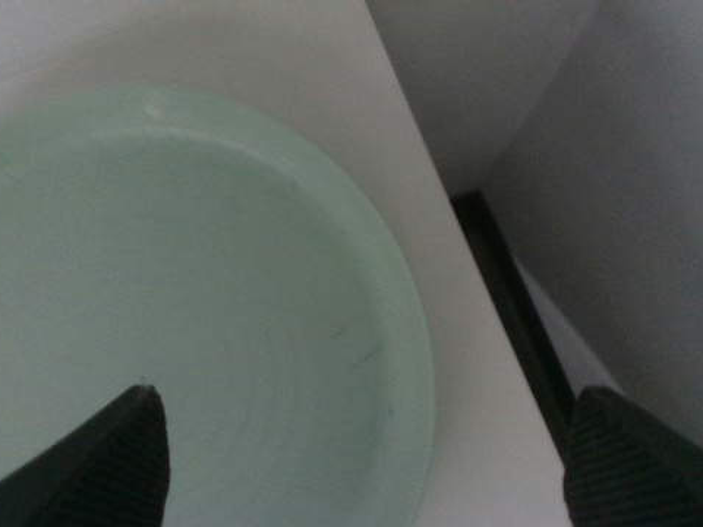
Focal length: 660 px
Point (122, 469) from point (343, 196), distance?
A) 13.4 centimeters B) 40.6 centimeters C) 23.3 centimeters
A

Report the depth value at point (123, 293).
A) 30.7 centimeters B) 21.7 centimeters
B

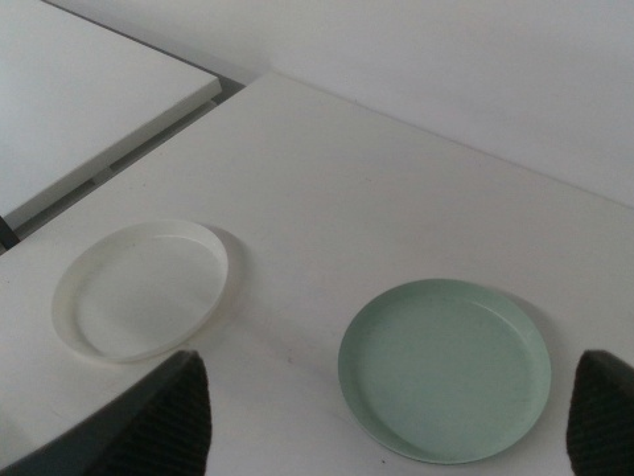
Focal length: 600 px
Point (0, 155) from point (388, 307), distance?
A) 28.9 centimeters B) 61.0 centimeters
B

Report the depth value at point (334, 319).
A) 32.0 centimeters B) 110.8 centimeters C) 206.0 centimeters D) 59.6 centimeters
D

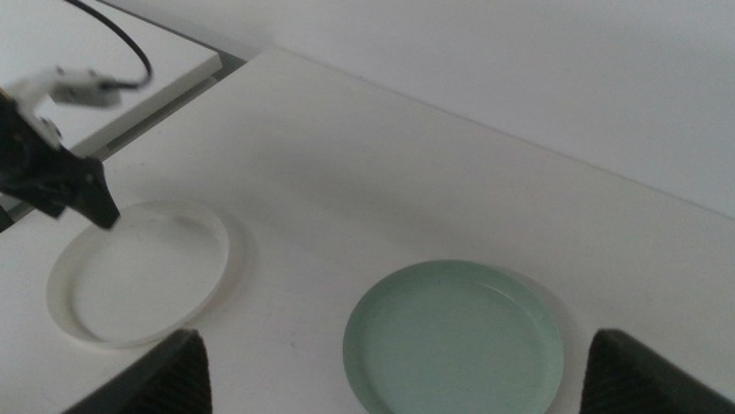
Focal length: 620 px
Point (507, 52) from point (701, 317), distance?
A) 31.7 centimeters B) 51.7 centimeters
A

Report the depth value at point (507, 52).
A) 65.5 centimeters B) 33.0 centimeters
A

